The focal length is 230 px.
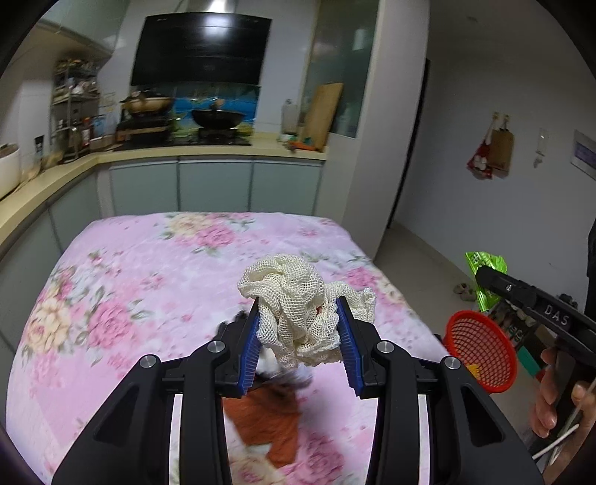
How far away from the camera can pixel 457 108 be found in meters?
1.463

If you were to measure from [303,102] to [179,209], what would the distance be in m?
1.119

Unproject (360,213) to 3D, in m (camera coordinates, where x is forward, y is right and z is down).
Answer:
(1.115, 0.315, -0.174)

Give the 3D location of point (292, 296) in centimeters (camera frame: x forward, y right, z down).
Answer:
(10.0, -0.2, 2.1)

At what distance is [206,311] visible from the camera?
0.289 metres

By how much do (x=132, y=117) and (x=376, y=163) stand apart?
133.5 cm

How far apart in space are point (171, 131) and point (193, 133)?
0.642 ft

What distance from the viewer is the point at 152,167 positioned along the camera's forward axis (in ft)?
2.826

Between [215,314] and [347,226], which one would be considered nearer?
[215,314]

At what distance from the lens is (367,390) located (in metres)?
0.060

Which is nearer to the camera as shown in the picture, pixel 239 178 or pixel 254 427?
pixel 254 427

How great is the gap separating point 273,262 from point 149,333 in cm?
23.4

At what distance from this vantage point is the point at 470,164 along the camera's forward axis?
1482mm

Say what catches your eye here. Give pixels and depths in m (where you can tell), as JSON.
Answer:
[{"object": "pink floral tablecloth", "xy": [149, 269], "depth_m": 0.326}, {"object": "green snack bag", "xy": [484, 263], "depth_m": 0.160}, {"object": "rust-orange wrapper", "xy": [267, 425], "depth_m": 0.150}, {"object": "crumpled cream mesh net", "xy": [298, 309]}, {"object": "red mesh basket", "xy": [481, 351]}]

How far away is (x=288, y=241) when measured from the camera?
47.6cm

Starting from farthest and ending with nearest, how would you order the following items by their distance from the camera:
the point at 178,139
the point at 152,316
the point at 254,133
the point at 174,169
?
the point at 254,133
the point at 178,139
the point at 174,169
the point at 152,316

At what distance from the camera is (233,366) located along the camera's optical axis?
0.066 m

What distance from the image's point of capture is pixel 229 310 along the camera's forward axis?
0.299 metres
